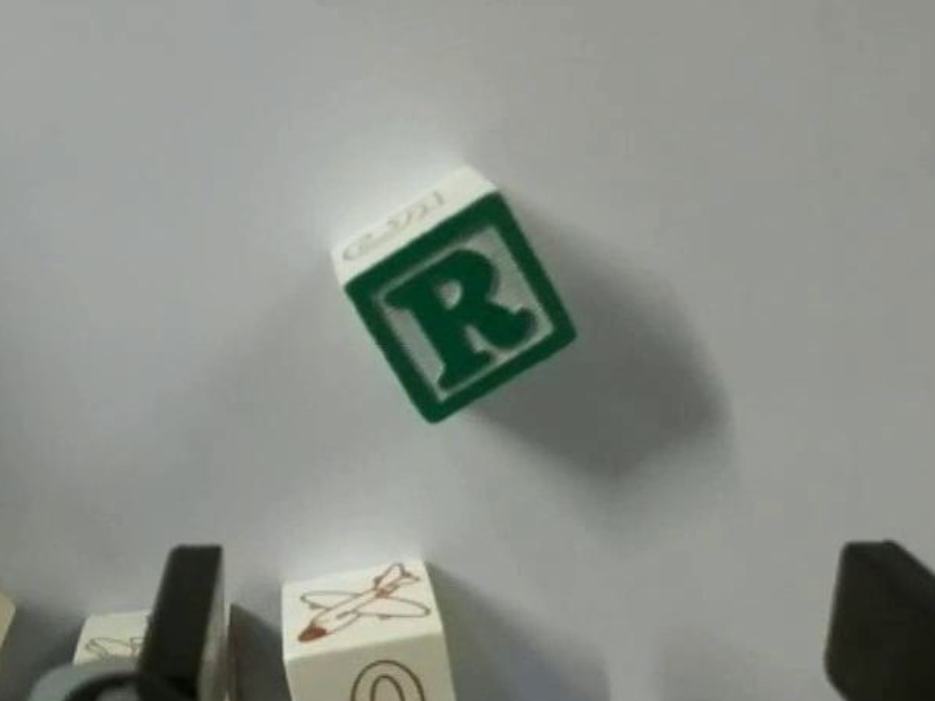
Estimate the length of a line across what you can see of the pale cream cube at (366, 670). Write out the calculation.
Real size ≈ 3.1 cm
Edge pixels: (288, 686), (448, 655)
Size in pixels = √((448 - 288)² + (686 - 655)²) = 163 px
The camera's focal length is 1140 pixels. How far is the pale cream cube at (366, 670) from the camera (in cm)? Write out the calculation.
Depth = focal length · real size / size in pixels = 1140 · 3.1 / 163 = 21.7 cm
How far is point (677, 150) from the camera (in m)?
0.21
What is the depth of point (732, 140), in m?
0.21
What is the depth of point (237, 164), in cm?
21.2
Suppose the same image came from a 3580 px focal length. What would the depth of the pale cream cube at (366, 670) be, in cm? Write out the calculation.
Depth = focal length · real size / size in pixels = 3580 · 3.1 / 163 = 68.1 cm
